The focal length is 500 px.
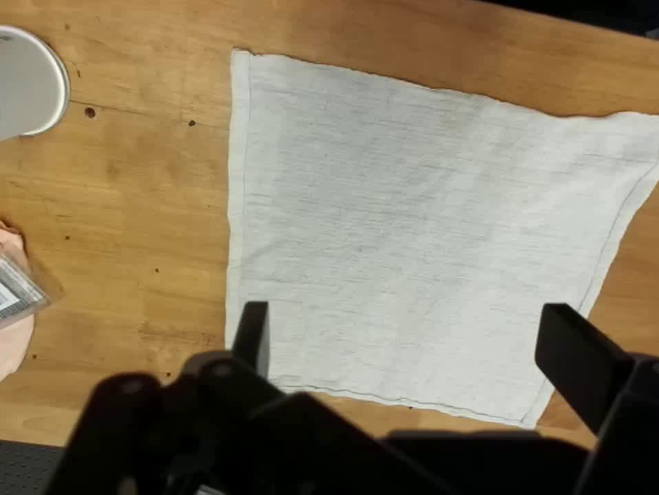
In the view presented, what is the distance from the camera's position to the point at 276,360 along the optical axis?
1.961ft

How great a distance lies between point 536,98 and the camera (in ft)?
1.51

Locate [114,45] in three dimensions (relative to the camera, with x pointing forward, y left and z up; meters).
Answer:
(0.426, 0.184, 0.173)

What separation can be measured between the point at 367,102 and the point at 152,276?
11.51 inches

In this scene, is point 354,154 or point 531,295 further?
point 531,295

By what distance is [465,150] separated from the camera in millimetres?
479

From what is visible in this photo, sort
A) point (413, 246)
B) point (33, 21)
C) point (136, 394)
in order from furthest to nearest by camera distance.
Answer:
point (413, 246) > point (33, 21) > point (136, 394)

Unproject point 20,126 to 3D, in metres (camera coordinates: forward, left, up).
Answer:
(0.399, 0.250, 0.098)

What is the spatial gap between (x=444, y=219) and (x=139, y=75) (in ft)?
1.05

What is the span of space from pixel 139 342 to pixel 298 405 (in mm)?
552

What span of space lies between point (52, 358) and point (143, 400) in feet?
1.95

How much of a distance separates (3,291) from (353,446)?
562 mm

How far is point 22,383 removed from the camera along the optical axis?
624mm

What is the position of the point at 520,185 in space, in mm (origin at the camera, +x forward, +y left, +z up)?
(500, -186, 60)

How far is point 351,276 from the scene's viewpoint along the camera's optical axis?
0.55 meters

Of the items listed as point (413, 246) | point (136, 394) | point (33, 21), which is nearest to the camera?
point (136, 394)

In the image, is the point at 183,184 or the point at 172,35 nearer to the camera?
the point at 172,35

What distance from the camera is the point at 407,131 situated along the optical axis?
1.538ft

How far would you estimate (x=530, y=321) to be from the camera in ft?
1.92

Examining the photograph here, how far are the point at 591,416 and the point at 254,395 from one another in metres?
0.09

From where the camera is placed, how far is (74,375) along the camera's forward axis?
0.62 metres

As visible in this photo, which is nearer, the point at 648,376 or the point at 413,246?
the point at 648,376

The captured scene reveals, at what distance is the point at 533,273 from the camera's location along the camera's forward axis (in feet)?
1.81
